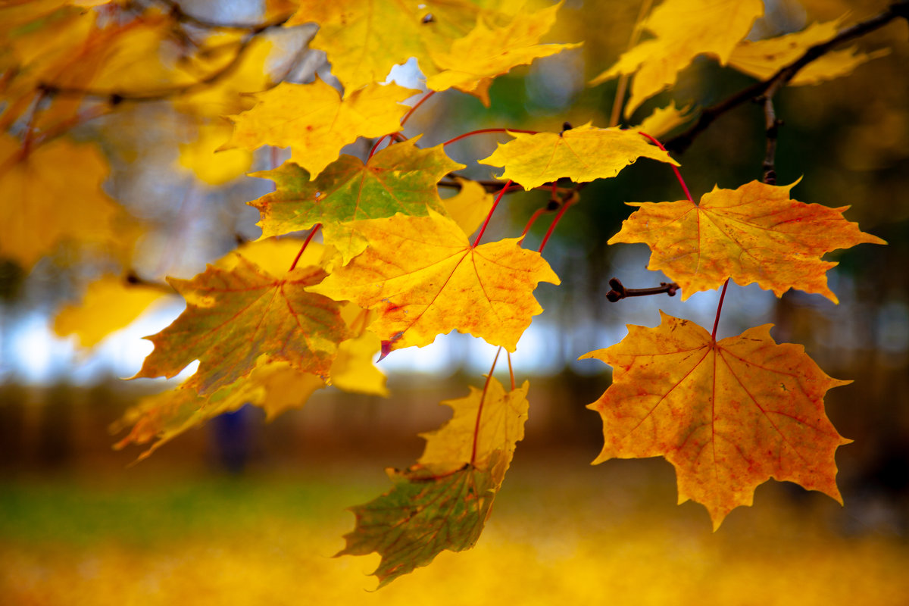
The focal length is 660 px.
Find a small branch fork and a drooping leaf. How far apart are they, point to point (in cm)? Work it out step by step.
Small branch fork: pixel (638, 292), depth: about 33.1 cm
Drooping leaf: pixel (741, 238), depth: about 30.8 cm
Offset in the image plane: about 4.8 cm
Depth offset = 33.1 - 30.8 = 2.3 cm
Straight-line distance = sqrt(offset in the image plane^2 + depth offset^2) = sqrt(4.8^2 + 2.3^2) = 5.3 cm
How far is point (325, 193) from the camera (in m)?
0.345
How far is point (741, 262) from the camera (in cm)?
29.9
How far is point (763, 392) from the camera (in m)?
0.322
